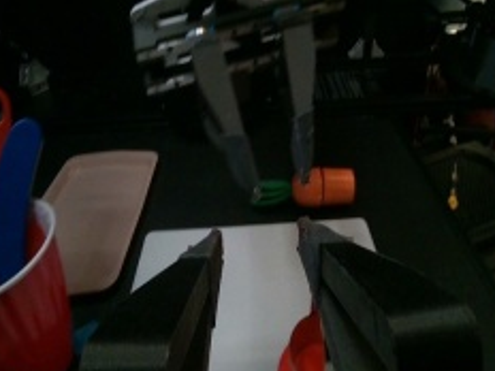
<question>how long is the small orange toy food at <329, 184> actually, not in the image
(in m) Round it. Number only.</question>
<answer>0.07</answer>
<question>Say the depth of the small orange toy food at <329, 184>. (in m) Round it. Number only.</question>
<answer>0.40</answer>
